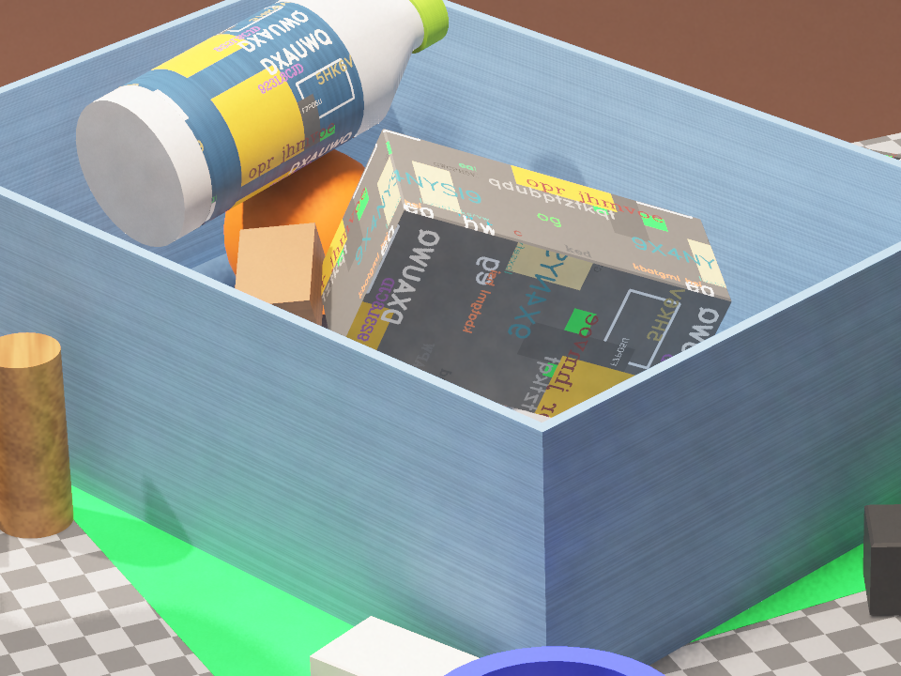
- Depth to the block at (x=282, y=268), please. Report lengths in m. Use a full sentence.
- In this image, the depth of the block at (x=282, y=268) is roughly 1.63 m.
- How far is the bottle at (x=247, y=109) from the box at (x=514, y=277) (m)? Use a full sentence.
- A straight line from the bottle at (x=247, y=109) to the box at (x=514, y=277) would be 0.15 m long.
- what is distance of the box at (x=514, y=277) to the camera
Report lengths in m. Use a full sentence.
- In this image, the depth of the box at (x=514, y=277) is roughly 1.59 m.
- Could you work out the distance between the spot at pixel (x=485, y=404) and the spot at pixel (x=502, y=256) (m)? Use a full sentence.
- Taking depth into account, the spot at pixel (x=485, y=404) and the spot at pixel (x=502, y=256) are 0.13 m apart.
- For this image, determine the depth of the bottle at (x=247, y=109). Report lengths in m. Use a full sentence.
- The camera sees the bottle at (x=247, y=109) at a depth of 1.67 m.
